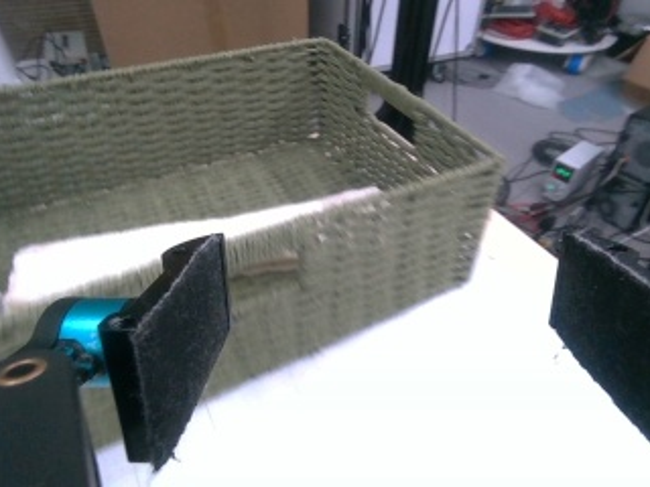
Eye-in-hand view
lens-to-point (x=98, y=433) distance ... 26 cm.
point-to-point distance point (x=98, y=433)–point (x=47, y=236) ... 21 cm.
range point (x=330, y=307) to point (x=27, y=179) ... 30 cm.
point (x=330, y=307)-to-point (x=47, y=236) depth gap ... 10 cm.
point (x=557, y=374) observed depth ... 31 cm.
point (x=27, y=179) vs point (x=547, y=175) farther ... Point (x=547, y=175).
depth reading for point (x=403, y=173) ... 40 cm.
